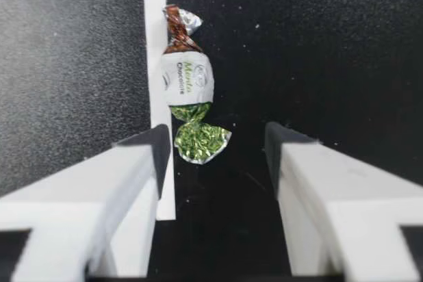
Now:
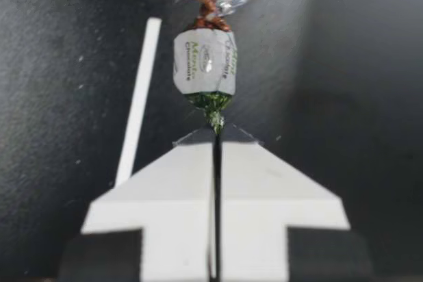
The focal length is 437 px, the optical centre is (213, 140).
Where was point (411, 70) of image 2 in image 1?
out of view
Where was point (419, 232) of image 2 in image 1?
out of view
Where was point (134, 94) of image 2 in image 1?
[145, 35]
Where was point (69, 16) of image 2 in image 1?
out of view
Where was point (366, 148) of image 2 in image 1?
out of view
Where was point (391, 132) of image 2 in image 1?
out of view
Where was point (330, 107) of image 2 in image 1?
out of view
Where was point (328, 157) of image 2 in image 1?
out of view
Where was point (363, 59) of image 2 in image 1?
out of view
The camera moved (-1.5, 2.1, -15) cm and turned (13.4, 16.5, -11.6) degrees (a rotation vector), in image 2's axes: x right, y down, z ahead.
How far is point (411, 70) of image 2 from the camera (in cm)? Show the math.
In image 1: out of view, so can't triangulate
Depth by eye: about 39.0 cm
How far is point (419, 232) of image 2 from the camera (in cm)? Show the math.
In image 1: out of view, so can't triangulate
Depth by eye: about 38.4 cm
